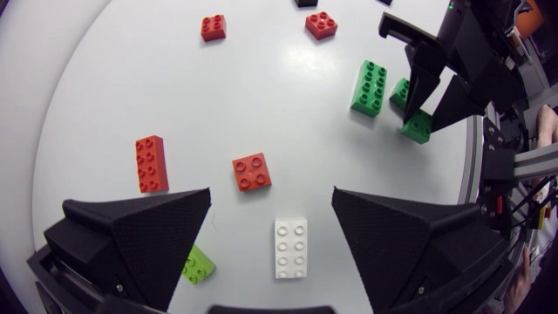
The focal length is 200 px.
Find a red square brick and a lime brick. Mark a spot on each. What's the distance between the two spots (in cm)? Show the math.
Red square brick: at (250, 172), depth: about 18.6 cm
Lime brick: at (199, 264), depth: about 16.9 cm
Gap across the image: about 11.4 cm
Depth gap = 18.6 - 16.9 = 1.7 cm
Distance = sqrt(gap across the image^2 + depth gap^2) = sqrt(11.4^2 + 1.7^2) = 11.5 cm
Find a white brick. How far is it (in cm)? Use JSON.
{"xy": [291, 248], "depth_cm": 17.0}
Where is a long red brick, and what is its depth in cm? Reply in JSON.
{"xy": [150, 163], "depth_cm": 19.3}
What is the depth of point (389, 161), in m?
0.199
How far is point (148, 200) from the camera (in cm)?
6.7
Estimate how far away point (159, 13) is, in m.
0.267
